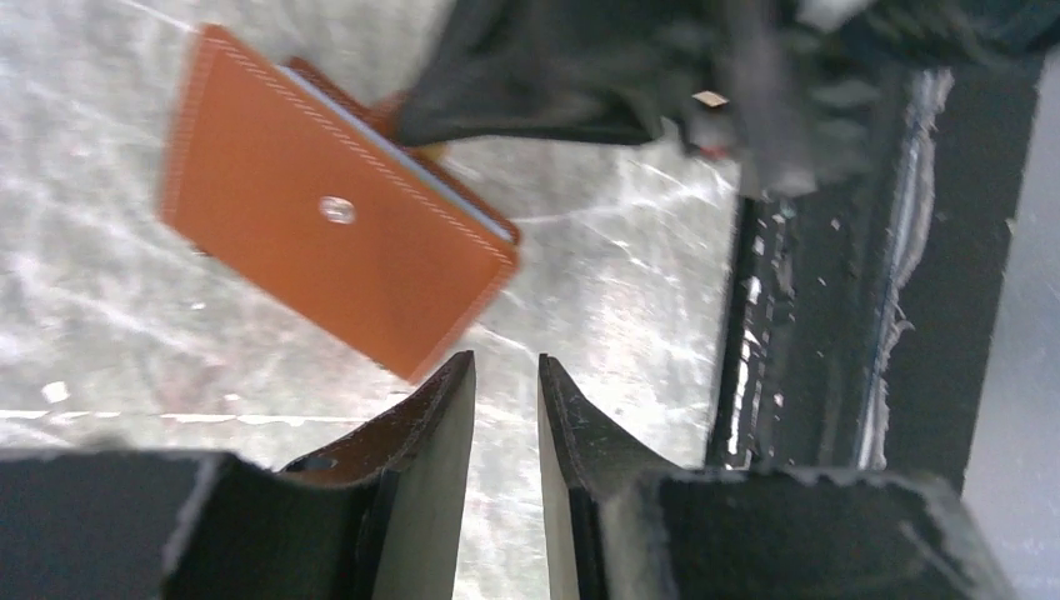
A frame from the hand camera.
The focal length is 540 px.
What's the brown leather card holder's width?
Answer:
10.2 cm.
